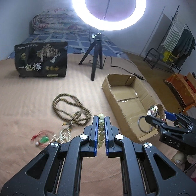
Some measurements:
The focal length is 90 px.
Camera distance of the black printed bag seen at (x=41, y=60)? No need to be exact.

289 mm.

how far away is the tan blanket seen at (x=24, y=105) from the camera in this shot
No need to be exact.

240 mm.

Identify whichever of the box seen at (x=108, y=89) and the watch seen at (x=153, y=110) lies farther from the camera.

The box.

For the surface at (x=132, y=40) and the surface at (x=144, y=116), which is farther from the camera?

The surface at (x=132, y=40).

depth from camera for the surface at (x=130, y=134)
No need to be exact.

229 mm.

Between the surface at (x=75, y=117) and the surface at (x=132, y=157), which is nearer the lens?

The surface at (x=132, y=157).

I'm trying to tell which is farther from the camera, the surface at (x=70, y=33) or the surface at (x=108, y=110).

The surface at (x=70, y=33).

